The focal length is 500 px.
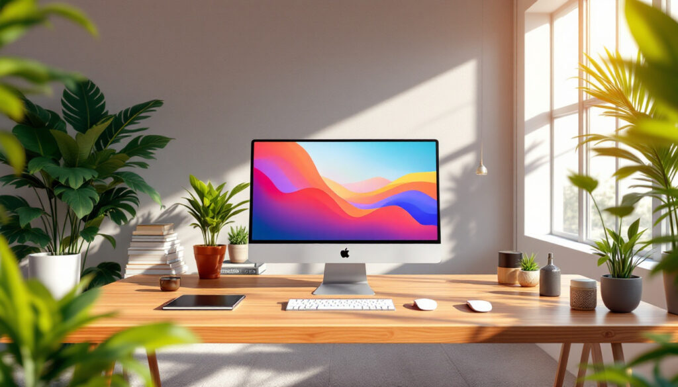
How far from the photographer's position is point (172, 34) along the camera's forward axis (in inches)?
144

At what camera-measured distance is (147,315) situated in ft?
4.99

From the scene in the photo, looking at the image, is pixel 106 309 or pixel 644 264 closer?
pixel 106 309

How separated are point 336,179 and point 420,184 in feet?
1.07

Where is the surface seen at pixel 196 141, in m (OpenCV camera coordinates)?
(-1.03, -0.38, 3.66)

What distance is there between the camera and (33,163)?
277 cm

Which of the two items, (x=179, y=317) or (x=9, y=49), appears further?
(x=9, y=49)

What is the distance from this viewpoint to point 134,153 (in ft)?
10.4

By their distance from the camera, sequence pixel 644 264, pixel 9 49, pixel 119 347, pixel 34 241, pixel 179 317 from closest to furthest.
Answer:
pixel 119 347
pixel 179 317
pixel 644 264
pixel 34 241
pixel 9 49

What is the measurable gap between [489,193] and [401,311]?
90.4 inches

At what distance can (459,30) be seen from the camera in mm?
3633

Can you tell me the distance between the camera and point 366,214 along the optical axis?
1936mm

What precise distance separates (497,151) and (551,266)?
1931 millimetres

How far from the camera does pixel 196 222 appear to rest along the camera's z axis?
3654 millimetres

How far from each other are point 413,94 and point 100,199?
2241 mm

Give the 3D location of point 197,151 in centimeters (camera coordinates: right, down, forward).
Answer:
(-102, -31, 365)

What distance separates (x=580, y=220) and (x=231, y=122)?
2424 millimetres

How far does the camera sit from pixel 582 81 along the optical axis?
309 cm

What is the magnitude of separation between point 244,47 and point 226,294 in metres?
2.34

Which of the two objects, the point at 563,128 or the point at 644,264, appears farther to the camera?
the point at 563,128

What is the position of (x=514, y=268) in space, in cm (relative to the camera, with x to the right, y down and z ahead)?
(72, 31, 206)

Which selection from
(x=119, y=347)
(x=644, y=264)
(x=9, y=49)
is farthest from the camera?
(x=9, y=49)

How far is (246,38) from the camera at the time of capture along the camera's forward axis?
364 cm
